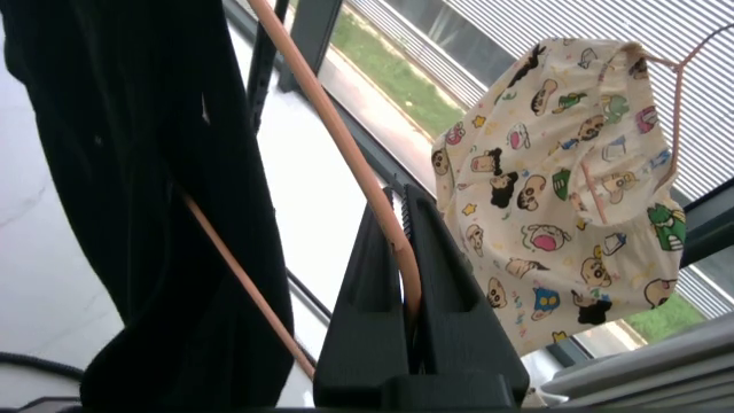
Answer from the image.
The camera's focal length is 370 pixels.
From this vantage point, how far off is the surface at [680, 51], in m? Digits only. 0.860
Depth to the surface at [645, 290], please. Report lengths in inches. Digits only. 14.4
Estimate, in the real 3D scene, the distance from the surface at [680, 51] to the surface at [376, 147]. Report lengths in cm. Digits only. 94.6
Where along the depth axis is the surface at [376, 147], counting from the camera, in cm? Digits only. 148.5
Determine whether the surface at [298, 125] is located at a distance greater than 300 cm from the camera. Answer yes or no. no
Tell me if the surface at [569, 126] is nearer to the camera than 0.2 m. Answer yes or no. no
